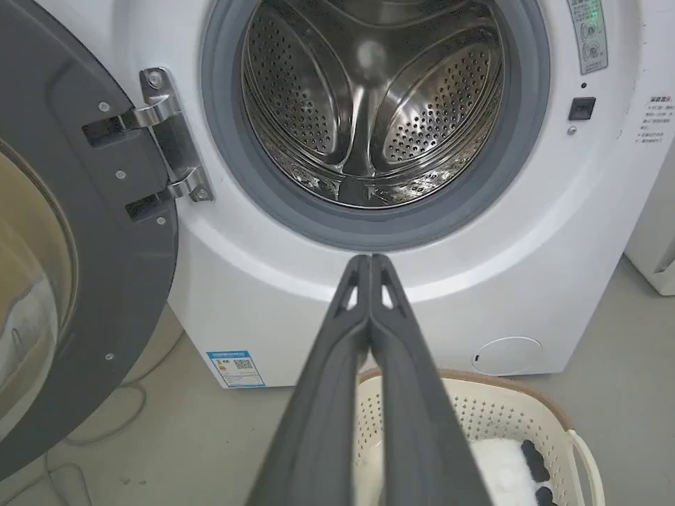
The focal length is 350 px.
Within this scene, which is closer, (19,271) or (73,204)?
(19,271)

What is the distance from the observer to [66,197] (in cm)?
30.0

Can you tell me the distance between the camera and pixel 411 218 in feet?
1.44

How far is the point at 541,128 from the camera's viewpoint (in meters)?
0.33

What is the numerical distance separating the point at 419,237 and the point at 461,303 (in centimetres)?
12.3

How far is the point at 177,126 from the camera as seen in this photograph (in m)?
0.36

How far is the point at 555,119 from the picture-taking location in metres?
0.32

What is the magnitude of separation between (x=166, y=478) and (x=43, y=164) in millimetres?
526

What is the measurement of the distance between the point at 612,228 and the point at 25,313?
1.812 ft

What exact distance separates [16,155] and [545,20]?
1.446ft

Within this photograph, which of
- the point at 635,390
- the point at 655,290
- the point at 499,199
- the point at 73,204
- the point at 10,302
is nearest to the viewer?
the point at 10,302

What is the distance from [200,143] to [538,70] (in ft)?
1.13

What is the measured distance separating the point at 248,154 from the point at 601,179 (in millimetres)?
384

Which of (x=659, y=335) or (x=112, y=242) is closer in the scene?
(x=112, y=242)

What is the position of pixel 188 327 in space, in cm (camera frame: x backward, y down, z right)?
(-54.0, 11.2, -22.2)

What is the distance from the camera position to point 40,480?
600mm

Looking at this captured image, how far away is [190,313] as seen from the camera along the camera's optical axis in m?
0.52

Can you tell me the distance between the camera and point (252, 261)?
46.4 centimetres

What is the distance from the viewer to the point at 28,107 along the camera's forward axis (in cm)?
26.2

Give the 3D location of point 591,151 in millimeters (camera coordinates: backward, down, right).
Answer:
(-334, -109, 272)

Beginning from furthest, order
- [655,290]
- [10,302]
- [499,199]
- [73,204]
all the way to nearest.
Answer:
1. [655,290]
2. [499,199]
3. [73,204]
4. [10,302]

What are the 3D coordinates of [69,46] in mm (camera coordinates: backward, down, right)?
(-265, -156, -203)

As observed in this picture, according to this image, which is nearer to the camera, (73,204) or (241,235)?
(73,204)
